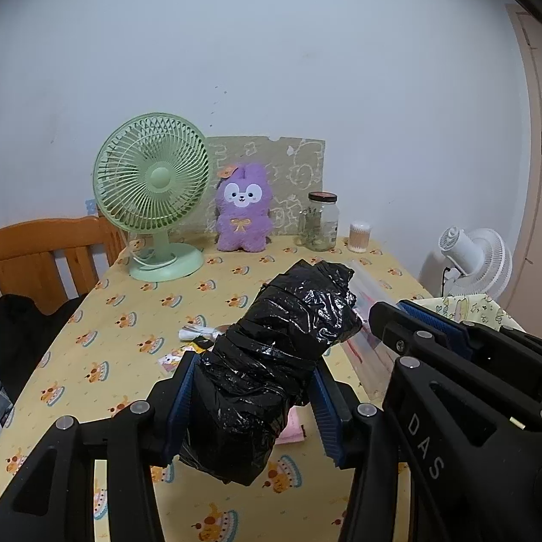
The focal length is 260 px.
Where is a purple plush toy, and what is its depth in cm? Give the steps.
Pixel: (244, 195)
Endpoints: (218, 208), (268, 207)
Size in pixels = √((268 - 218)² + (208 - 207)²) = 50 px
Physical size ≈ 12.3 cm
Distance from the camera = focal length × physical size / size in pixels = 260 × 12.3 / 50 = 64.0 cm
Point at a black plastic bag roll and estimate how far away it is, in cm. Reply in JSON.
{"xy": [256, 373], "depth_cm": 9.9}
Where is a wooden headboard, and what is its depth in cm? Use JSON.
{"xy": [35, 250], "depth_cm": 65.8}
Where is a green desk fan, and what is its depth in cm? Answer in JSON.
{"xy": [151, 169], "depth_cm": 37.1}
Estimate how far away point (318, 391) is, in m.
0.091
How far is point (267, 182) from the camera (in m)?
0.625
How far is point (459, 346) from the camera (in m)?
0.091
